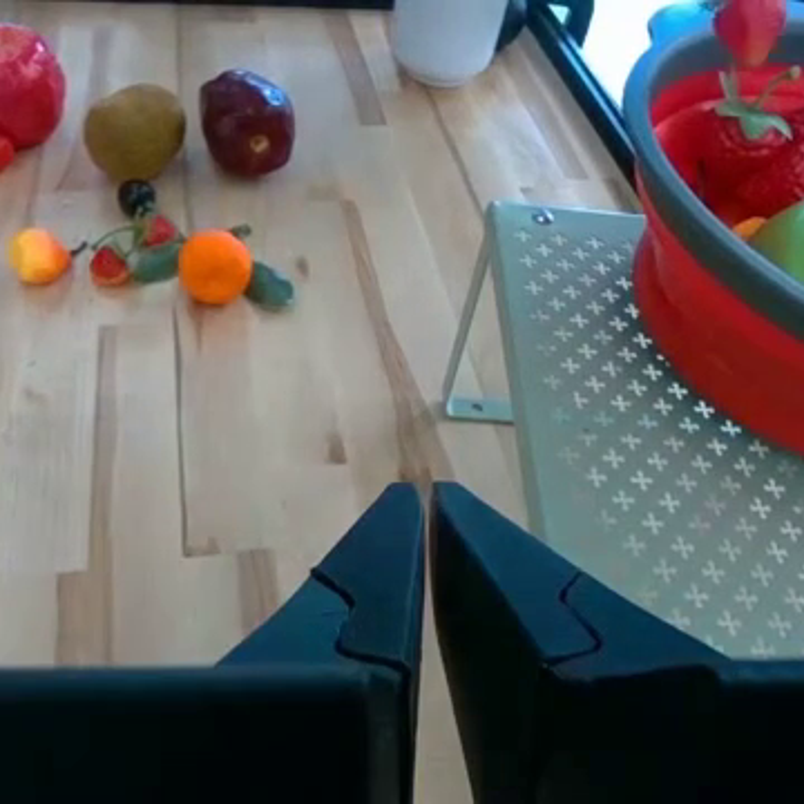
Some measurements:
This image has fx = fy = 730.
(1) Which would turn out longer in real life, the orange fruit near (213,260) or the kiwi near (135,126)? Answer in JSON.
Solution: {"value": "kiwi"}
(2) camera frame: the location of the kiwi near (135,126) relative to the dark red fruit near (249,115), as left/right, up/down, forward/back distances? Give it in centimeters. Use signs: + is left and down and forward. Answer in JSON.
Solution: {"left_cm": 7.4, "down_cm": 1.1, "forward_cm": -0.9}
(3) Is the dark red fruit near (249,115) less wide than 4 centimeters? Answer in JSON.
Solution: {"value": false}
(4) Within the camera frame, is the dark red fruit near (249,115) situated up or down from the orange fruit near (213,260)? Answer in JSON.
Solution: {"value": "up"}
